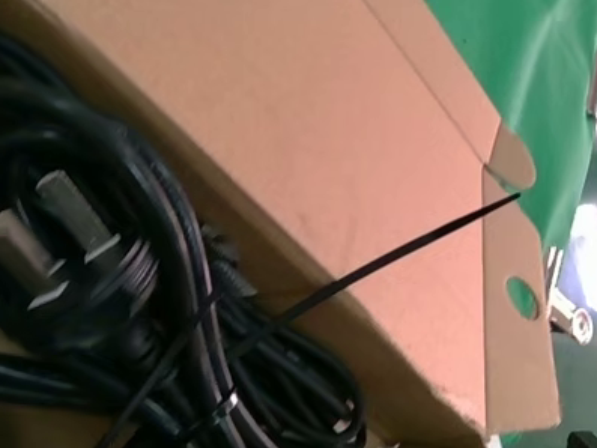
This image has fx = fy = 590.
the spot at <155, 163> distance to camera: 16.6 cm.
est. distance the spot at <405, 370> to the spot at <155, 163>: 11.9 cm.
viewer distance to the spot at <596, 387>: 219.9 cm.
farther from viewpoint the spot at <136, 269> vs the spot at <518, 86>: The spot at <518, 86>.
